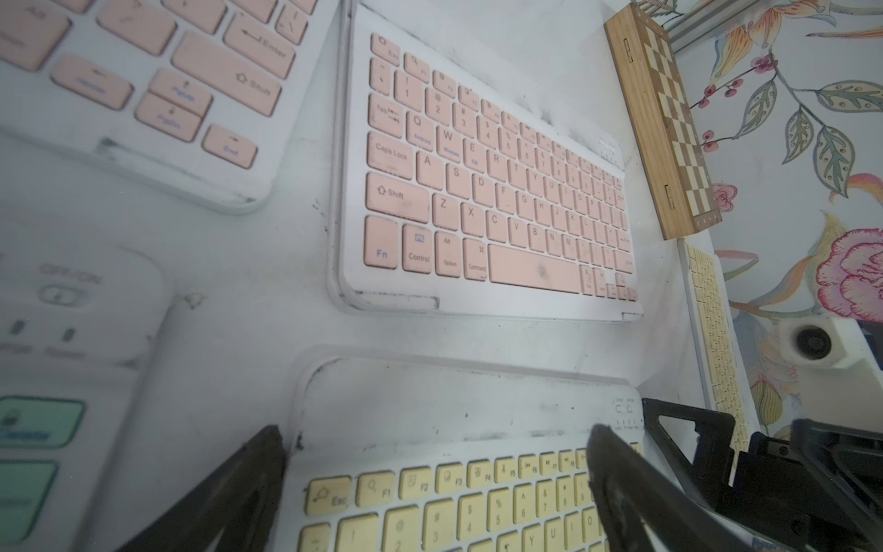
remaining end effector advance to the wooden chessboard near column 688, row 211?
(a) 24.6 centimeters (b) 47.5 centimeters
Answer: a
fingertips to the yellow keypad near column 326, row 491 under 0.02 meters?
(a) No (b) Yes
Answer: a
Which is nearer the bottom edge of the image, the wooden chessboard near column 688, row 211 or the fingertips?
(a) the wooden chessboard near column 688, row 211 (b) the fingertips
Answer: b
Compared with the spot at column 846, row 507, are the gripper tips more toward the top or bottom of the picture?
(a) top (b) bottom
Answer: a
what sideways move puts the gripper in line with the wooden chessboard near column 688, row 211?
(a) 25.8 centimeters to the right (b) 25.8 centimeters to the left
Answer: a
